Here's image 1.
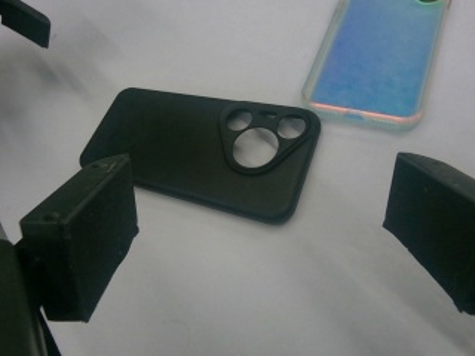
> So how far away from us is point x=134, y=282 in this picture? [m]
0.192 meters.
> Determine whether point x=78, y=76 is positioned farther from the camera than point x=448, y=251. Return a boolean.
True
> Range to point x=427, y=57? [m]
0.209 meters.
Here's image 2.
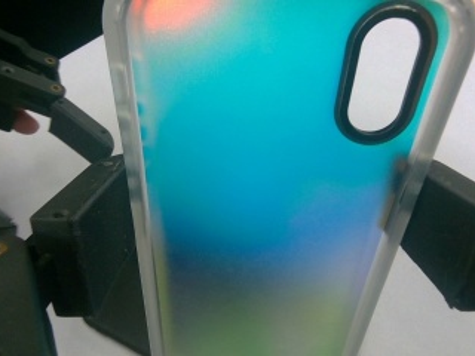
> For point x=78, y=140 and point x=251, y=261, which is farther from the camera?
Point x=78, y=140.
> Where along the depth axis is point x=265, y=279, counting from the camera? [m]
0.093 meters.
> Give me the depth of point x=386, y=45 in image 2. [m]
0.309 meters.
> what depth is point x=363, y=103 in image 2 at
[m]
0.273 meters.
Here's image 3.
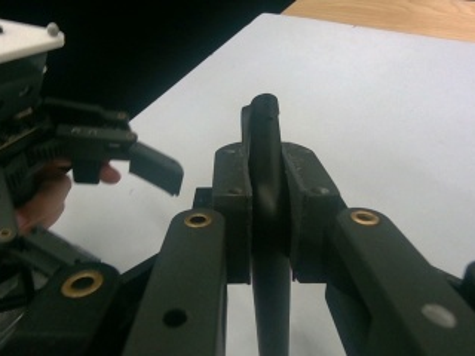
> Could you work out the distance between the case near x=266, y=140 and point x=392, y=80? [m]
0.299 meters.
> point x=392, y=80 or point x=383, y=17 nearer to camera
Point x=392, y=80.
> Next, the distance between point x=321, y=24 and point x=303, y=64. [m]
0.093 meters.
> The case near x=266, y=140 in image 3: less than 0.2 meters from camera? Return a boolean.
True
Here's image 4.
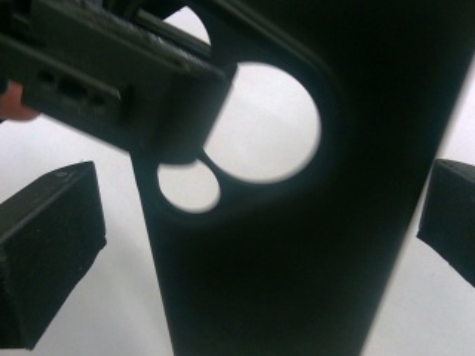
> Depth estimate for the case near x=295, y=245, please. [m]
0.073 meters.
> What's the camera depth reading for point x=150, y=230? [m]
0.101 meters.
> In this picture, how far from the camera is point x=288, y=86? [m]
0.314 meters.
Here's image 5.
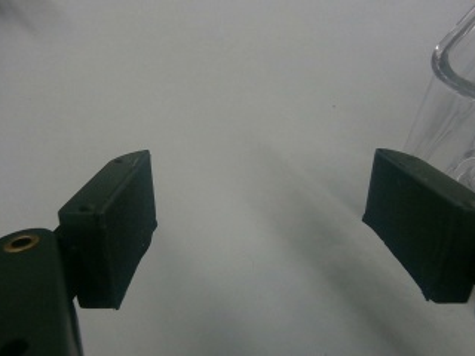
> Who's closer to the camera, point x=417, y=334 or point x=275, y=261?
Point x=417, y=334.
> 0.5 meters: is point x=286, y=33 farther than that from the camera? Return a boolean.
False
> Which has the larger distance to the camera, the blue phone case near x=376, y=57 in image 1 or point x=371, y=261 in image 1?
The blue phone case near x=376, y=57 in image 1.
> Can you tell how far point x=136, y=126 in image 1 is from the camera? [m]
0.235 meters.
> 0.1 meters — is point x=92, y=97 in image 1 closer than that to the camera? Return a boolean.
False
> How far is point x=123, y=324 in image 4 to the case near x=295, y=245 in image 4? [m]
0.176 meters.
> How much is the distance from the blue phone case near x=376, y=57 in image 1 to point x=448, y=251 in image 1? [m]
0.180 meters.
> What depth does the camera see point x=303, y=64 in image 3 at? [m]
0.430 meters.
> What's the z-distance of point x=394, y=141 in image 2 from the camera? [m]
0.075 meters.
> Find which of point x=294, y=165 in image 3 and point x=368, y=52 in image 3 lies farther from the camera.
Point x=368, y=52 in image 3.
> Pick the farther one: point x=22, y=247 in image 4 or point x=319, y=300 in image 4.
Point x=319, y=300 in image 4.
